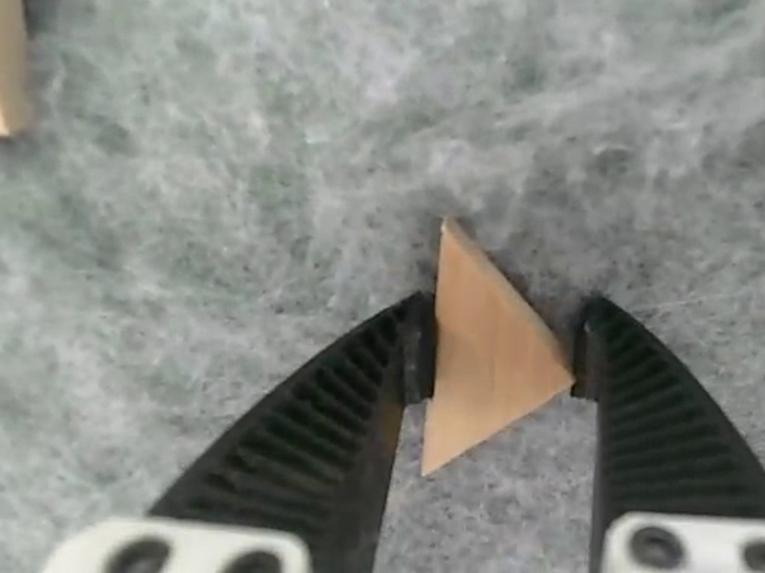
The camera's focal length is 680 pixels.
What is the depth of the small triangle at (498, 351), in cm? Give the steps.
Physical size ≈ 2.1 cm
Edge pixels: (436, 346), (564, 357)
Apparent size = √((564 − 436)² + (357 − 346)²) = 128 px
Distance from the camera = focal length × physical size ÷ apparent size = 680 × 2.1 ÷ 128 = 11.2 cm
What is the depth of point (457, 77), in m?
0.104
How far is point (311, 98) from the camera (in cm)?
10.5
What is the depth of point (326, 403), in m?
0.096
